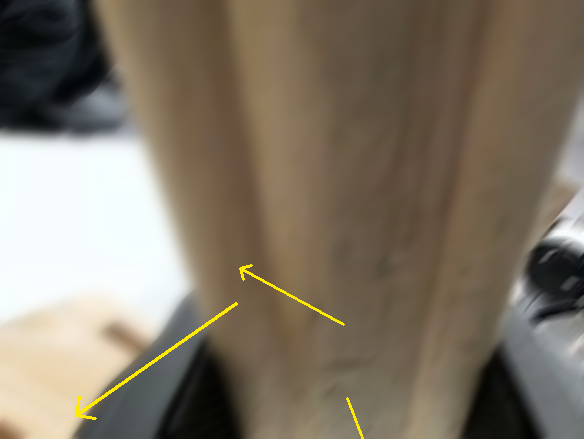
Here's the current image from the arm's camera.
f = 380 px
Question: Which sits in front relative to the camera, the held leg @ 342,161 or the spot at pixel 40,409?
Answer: the held leg @ 342,161

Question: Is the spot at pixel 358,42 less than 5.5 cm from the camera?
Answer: yes

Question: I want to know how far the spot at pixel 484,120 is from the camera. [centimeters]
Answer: about 3.8 cm

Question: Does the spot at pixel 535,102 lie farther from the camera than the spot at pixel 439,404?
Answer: no

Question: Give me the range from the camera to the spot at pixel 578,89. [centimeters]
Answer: about 3.7 cm

